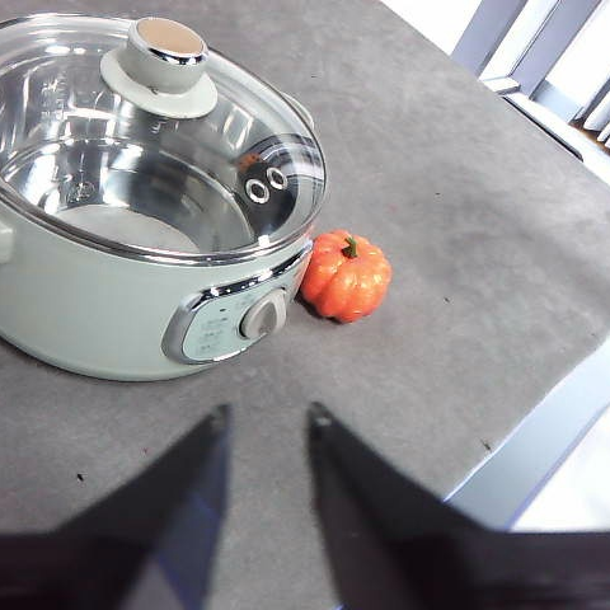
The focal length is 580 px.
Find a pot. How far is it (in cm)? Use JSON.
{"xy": [84, 292], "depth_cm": 31.7}
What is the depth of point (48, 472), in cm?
35.3
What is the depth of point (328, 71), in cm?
82.6
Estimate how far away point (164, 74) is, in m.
0.328
